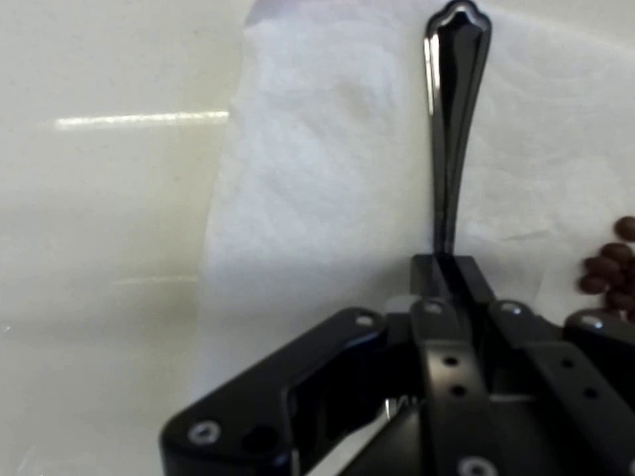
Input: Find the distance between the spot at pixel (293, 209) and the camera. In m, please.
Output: That's 0.165 meters.
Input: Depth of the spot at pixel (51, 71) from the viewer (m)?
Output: About 0.156 meters.
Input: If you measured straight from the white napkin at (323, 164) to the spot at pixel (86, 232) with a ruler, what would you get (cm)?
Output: About 8.8 centimeters, straight-line.
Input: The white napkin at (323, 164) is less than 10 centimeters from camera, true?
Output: no
